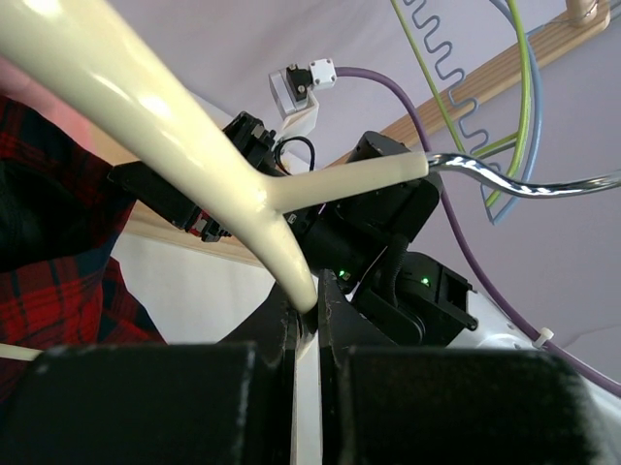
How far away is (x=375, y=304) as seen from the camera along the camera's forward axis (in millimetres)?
277

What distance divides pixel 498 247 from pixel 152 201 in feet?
2.344

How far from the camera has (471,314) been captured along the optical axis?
285 mm

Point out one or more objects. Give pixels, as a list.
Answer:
- hanger [194,145]

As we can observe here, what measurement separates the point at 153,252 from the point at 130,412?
503 mm

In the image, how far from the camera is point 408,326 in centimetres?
27.1

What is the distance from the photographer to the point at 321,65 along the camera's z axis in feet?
0.939

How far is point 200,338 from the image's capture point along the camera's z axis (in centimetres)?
49.4

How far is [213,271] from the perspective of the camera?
56.5 cm

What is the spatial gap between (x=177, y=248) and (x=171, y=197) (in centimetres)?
30.0

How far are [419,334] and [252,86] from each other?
2.036 feet

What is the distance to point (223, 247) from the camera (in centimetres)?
56.0

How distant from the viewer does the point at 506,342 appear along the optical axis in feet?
0.900

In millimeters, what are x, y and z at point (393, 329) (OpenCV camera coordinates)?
(59, 74, 274)

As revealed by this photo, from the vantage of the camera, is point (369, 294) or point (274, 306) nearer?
point (274, 306)

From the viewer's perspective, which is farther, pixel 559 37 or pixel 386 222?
pixel 559 37

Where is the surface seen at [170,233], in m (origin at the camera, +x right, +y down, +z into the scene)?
(-0.186, 0.007, 0.496)

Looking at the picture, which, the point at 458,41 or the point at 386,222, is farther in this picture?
the point at 458,41
